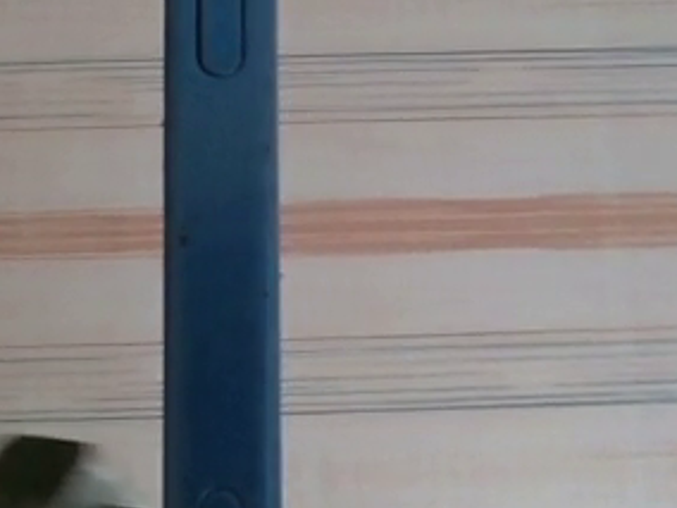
(1) How far does point (39,34) lie from the point of view of this shot (inches)? Round it. Tell me briefly.
Solution: Around 24 inches.
(2) How far is point (261,163) to point (63,304) (inches)? Round it. Tell me briefly.
Solution: Estimated: 22 inches.
(3) What distance is point (415,256) from the camera at (inches)? Round it. Tell me briefly.
Solution: Maybe 25 inches.
(4) Where along the depth axis is point (251,153), counting from the camera (inches)? Round it. Tell me briefly.
Solution: 3 inches, roughly.
(5) Please tell me the depth of point (261,163) as seen from the camera. Measure in inches. Round it. Tell me briefly.
Solution: About 3 inches from the camera.
(6) Find the distance between point (77,10) and the camera. Measure in inches. Round it. Tell me briefly.
Solution: The camera is 24 inches from point (77,10).
(7) Depth reading at point (63,304) (inches)? Round it. Tell me briefly.
Solution: About 23 inches from the camera.
(8) Tell me how far into the scene point (91,149) sits, measured from the camera. Measure in inches. Round it. Tell me briefly.
Solution: Roughly 24 inches from the viewpoint.
